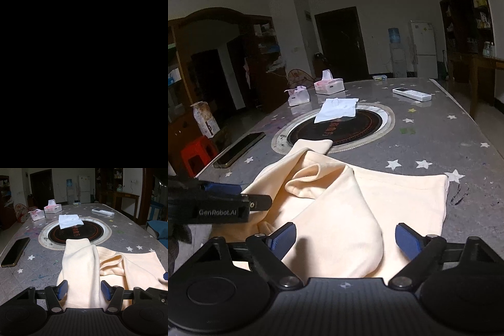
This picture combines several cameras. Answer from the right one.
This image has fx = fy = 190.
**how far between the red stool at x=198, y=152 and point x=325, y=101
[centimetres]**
Roughly 167.1 centimetres.

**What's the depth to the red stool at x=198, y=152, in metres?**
Roughly 1.580 metres.

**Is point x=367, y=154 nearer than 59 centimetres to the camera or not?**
Yep.

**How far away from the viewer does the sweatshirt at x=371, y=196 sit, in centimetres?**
Roughly 22.6 centimetres.

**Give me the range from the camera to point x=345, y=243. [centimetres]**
Roughly 16.4 centimetres.

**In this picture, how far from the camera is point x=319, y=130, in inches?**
Roughly 18.4 inches.

